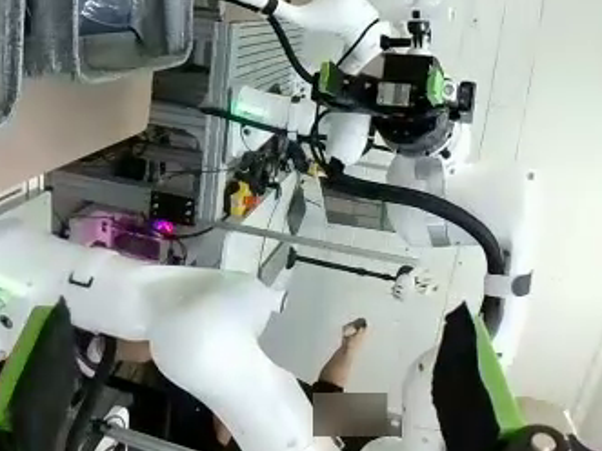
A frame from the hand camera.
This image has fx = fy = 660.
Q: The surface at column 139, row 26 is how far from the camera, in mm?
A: About 843 mm.
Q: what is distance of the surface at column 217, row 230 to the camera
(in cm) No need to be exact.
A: About 201 cm.
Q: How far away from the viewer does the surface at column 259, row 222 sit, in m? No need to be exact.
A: About 2.26 m.
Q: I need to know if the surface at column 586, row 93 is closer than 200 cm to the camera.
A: No.
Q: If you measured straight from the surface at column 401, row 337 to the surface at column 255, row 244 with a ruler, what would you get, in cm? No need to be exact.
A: About 203 cm.
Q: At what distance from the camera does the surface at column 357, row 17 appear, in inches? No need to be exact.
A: About 57 in.
